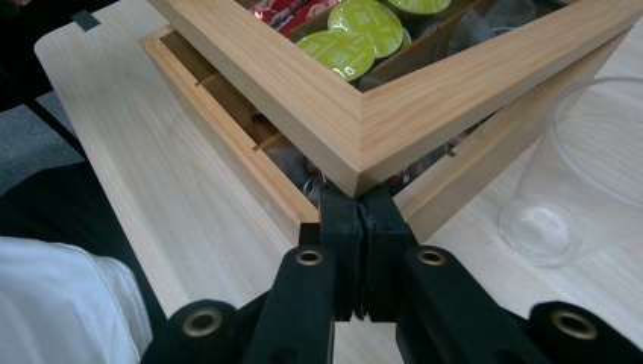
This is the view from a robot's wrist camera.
How far away does pixel (173, 190) sit from the point where this was shot in meters? -> 0.256 m
what's the real distance pixel (173, 190) to pixel (551, 143)
Measure in meters. -> 0.244 m
From where this photo was taken, how far away is pixel (76, 59) in meters? -> 0.361 m
Between pixel (375, 73) and pixel (396, 263), how far is it in meters? -> 0.146 m
Depth estimate for pixel (175, 167), please. Measure in meters. -> 0.268 m
Am I right that pixel (396, 263) is closer to the camera than pixel (375, 73), or not? Write 1 for yes and 0 for no. -> 1
